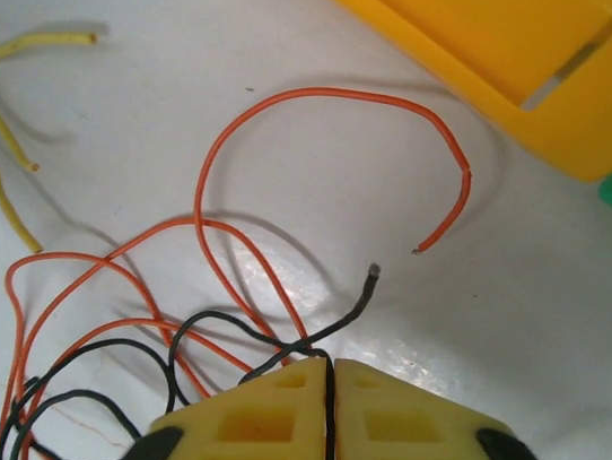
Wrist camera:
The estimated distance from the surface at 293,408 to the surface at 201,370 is 73 millimeters.
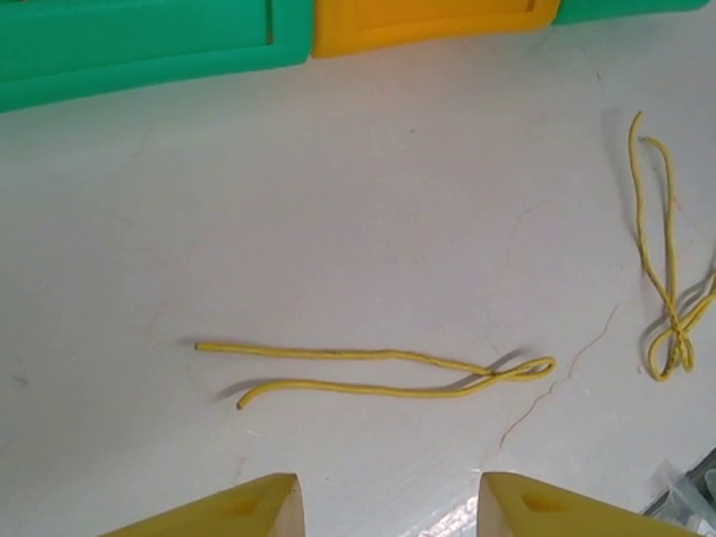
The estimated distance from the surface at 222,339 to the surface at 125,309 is 33 millimeters.
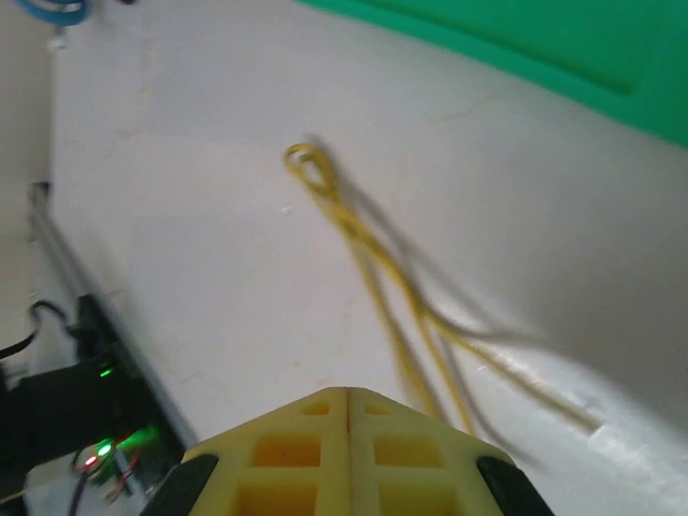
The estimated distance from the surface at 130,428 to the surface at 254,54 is 282 millimeters.
